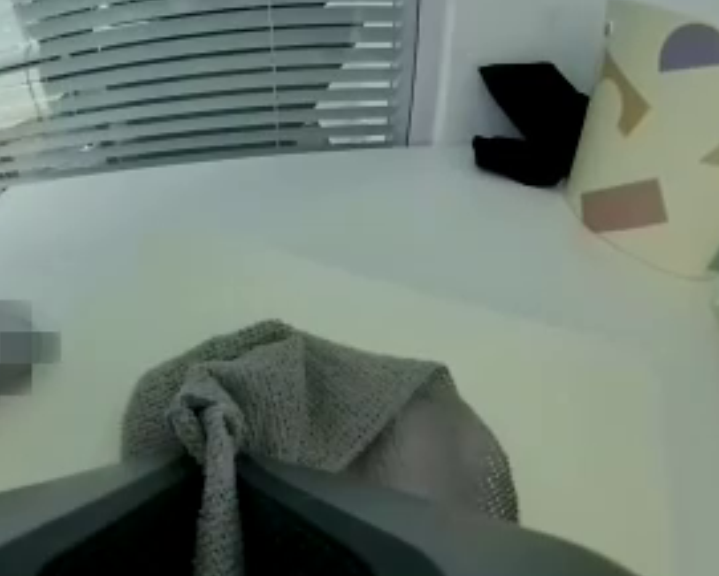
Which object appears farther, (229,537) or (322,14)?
(322,14)

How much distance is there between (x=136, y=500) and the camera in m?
0.070

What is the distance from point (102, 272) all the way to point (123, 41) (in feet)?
0.908

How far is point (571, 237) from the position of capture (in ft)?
1.126

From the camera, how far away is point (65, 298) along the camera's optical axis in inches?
9.15

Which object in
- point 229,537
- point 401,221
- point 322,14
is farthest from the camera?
point 322,14

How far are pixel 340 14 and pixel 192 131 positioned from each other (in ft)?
0.717

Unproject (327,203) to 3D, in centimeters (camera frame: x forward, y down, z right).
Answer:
(35.9, -7.6, -2.7)

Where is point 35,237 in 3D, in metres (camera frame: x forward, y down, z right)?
(0.285, -0.045, -0.292)

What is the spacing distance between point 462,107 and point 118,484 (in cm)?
48.4

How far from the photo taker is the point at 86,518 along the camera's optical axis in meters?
0.057

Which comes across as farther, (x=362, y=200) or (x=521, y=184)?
(x=521, y=184)

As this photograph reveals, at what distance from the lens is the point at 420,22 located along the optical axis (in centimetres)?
38.7

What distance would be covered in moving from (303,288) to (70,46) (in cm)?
40.8

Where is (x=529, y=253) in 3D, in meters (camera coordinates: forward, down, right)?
(0.320, -0.025, 0.132)

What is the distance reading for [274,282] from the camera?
176 millimetres

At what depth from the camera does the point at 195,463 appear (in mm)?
93

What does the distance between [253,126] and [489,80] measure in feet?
0.893

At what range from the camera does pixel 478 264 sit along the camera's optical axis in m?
0.304

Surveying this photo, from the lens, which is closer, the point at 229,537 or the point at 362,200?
the point at 229,537

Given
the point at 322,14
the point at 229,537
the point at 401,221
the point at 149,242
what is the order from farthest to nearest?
the point at 322,14
the point at 401,221
the point at 149,242
the point at 229,537

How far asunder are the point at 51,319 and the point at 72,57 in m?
0.322

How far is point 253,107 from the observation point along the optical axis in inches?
17.00
